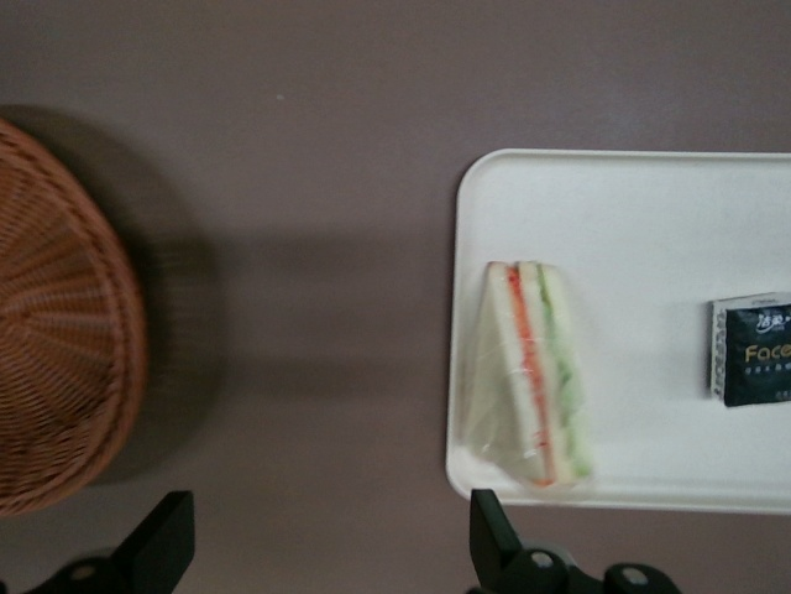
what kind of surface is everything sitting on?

plain grey-brown surface

What's the length of the vector from the reddish-brown wicker basket at column 56, row 333 to the tray at column 644, row 209 in millimeters?

439 mm

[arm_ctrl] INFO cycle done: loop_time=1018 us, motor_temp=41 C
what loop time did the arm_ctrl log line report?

The loop time was 1018 us.

Please compare the sandwich at column 533, row 371 and the reddish-brown wicker basket at column 56, row 333 and say which is nearer to the camera.

the sandwich

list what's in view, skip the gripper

wicker basket, white tray, wrapped sandwich, small black and white packet

What does the sandwich at column 533, row 371 measure lengthwise in millimeters?

148 mm

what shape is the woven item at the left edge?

round

